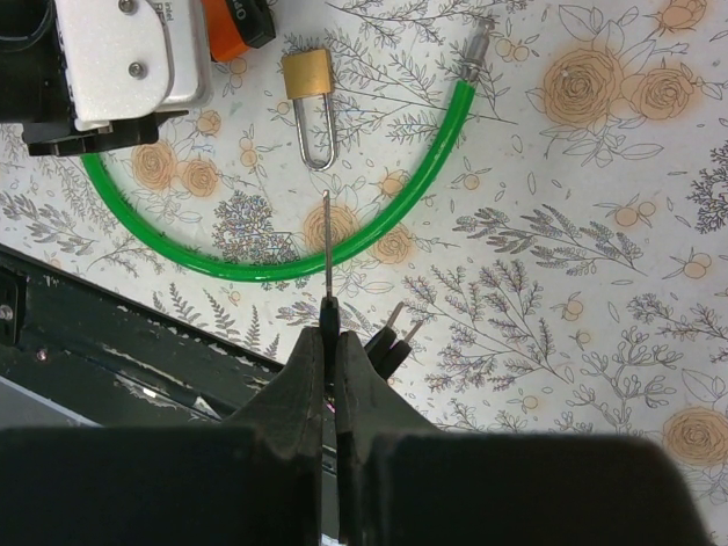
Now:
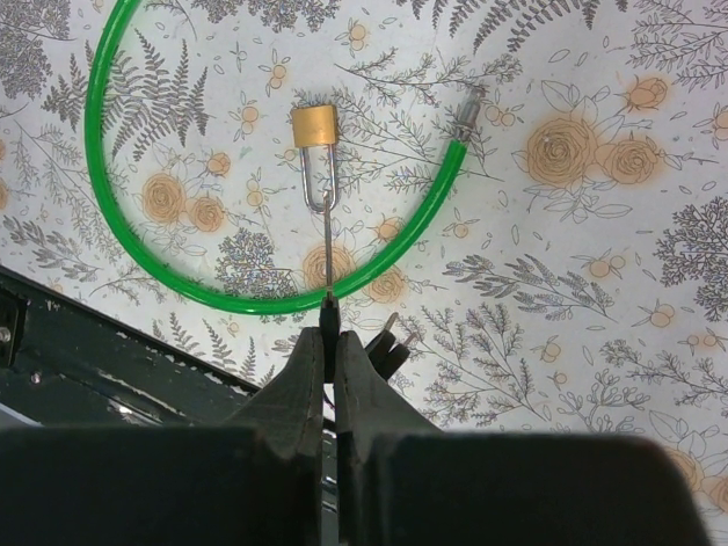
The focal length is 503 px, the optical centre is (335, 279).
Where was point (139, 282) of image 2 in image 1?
[136, 253]
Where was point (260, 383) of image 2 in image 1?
[265, 352]
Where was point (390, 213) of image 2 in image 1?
[393, 167]
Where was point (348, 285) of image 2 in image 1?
[352, 247]
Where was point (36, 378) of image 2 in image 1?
[42, 355]
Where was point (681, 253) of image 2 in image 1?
[719, 195]
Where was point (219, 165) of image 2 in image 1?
[209, 123]
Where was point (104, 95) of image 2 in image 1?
hidden
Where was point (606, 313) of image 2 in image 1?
[634, 265]
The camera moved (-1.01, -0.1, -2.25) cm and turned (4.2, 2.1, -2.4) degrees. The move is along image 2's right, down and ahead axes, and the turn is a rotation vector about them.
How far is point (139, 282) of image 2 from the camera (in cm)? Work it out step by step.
Same point in image 1: (136, 253)
Lens distortion: small
Without the rotation = (136, 253) rotated by (-4.2, -2.1, 2.4) degrees = (115, 281)
Parallax in x = 115 − 139 = -24 px
Pixels from centre = 115 − 335 = -220 px
Depth = (focal length × move right − pixels from centre × move ahead) / parallax = (503 × (-1.01) − (-220) × (-2.25)) / (-24) = (-508.03 − 495) / (-24) = -1003.03 / (-24) = 41.8 cm
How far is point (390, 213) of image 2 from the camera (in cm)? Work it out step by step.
Same point in image 1: (393, 167)
Lens distortion: small
Without the rotation = (393, 167) rotated by (-4.2, -2.1, 2.4) degrees = (378, 208)
Parallax in x = 378 − 390 = -12 px
Pixels from centre = 378 − 335 = 43 px
Depth = (focal length × move right − pixels from centre × move ahead) / parallax = (503 × (-1.01) − 43 × (-2.25)) / (-12) = (-508.03 − (-96.75)) / (-12) = -411.28 / (-12) = 34.3 cm
